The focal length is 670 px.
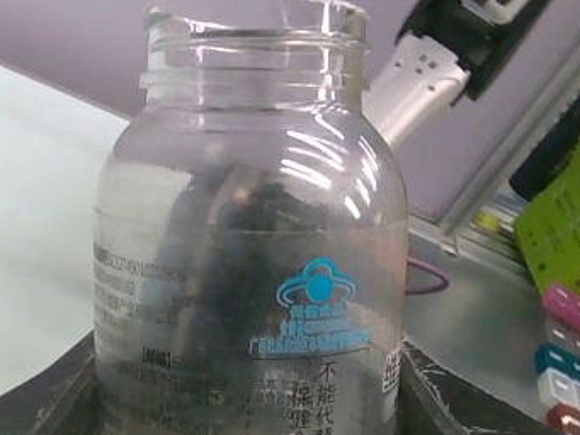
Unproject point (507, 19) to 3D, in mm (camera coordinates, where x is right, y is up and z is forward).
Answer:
(175, 159, 546)

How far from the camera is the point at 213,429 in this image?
9.2 centimetres

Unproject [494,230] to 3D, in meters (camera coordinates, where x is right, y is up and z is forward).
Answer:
(0.280, -0.018, 0.929)

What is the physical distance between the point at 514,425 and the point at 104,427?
60 mm

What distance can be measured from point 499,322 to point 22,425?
2.436ft

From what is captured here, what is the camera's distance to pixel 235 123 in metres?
0.094

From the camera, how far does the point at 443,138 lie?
2.681 ft

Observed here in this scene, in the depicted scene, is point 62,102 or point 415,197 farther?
point 415,197

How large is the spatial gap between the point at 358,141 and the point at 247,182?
1.9cm

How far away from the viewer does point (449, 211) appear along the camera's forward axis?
0.864 meters

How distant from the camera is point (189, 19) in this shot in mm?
95

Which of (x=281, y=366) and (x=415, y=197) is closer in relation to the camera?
(x=281, y=366)

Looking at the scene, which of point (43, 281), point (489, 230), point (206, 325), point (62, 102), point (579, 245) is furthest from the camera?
point (489, 230)

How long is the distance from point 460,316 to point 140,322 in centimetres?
68.9

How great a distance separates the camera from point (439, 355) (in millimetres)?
674

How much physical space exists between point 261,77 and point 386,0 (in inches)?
26.51

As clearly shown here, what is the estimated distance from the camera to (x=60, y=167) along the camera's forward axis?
25.16 inches

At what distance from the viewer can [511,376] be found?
0.705m

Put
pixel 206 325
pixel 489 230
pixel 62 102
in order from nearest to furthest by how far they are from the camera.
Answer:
pixel 206 325 < pixel 62 102 < pixel 489 230

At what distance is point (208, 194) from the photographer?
0.090 metres

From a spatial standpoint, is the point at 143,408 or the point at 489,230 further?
the point at 489,230

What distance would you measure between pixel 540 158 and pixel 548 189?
11.2cm

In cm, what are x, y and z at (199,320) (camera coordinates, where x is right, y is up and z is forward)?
(-1.2, -1.4, 9.1)
